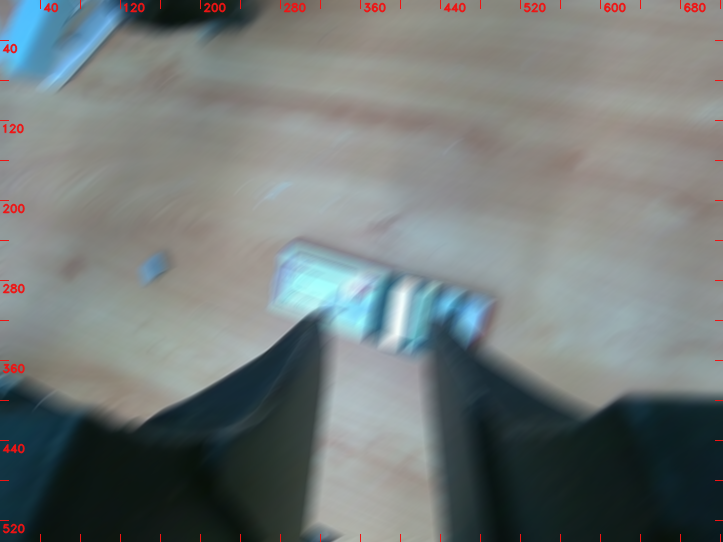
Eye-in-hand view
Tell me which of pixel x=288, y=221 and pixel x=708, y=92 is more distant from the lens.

pixel x=288, y=221

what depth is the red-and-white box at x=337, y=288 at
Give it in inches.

11.4

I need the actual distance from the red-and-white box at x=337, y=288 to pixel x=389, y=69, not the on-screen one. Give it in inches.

5.2

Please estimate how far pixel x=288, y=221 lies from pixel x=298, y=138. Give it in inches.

2.1

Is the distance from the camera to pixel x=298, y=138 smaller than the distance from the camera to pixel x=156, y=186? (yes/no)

yes

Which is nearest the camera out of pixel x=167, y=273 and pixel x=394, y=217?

pixel x=394, y=217

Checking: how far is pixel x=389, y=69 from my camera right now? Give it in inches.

11.1

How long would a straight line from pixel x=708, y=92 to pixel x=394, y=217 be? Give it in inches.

6.5

